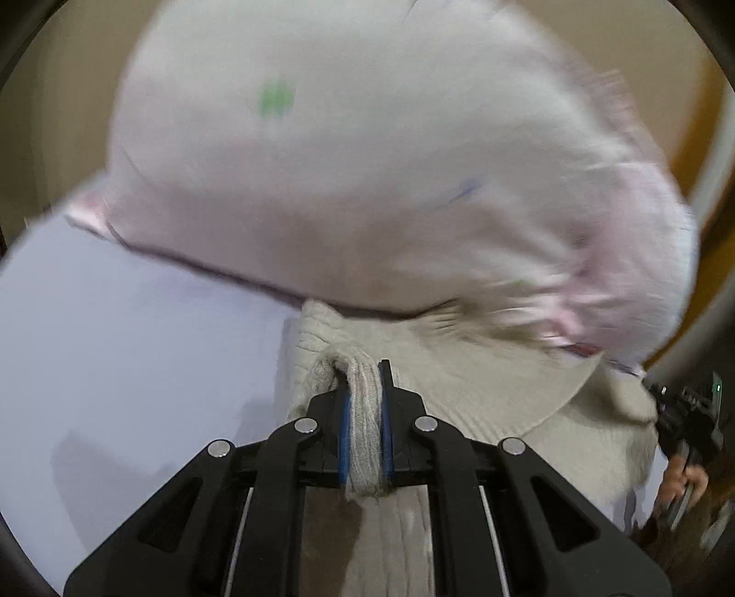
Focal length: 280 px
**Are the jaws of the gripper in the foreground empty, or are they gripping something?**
Gripping some fabric

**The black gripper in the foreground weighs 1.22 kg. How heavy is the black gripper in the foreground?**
1.22 kg

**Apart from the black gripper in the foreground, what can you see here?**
There is a beige knit garment, a large whitish-pink pillow, and a hand holding a dark device at the right edge.

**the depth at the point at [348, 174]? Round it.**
7 in

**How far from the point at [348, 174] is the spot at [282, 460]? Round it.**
6 in

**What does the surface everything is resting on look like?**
Smooth and pale lavender

